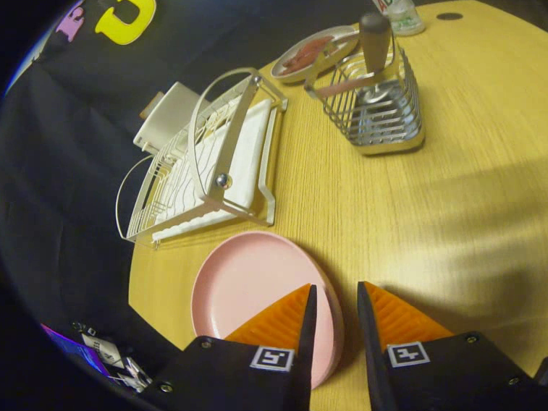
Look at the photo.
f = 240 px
### What is the distance between pixel (x=211, y=183) and the small dish at pixel (x=311, y=54), measured point to point in millimetres? No need to be exact.
It comes to 376mm.

### Is the small dish at pixel (x=311, y=54) more distant from the camera than 200mm?
yes

### Estimate the camera's range to the wooden table at pixel (x=517, y=176). Report lengths in millimetres. No need to be exact.
Depth: 98mm.

### How far does the wooden table at pixel (x=517, y=176) sit from the white dish rack at pixel (x=206, y=156) in millimetres? No need to be exact.
Straight line: 498mm.

### what is distance between pixel (x=305, y=331) and pixel (x=370, y=38)
Report lengths in millimetres. No need to be exact.
Estimated: 152mm.

### In this picture, how far from the camera is the white dish rack at pixel (x=206, y=156) in millimetres? No need to be exact.
It's roughly 476mm from the lens.

### Find the distance between pixel (x=309, y=162) and the camera. Report lengths in millimetres. No need to be exact.
Somewhere near 261mm.

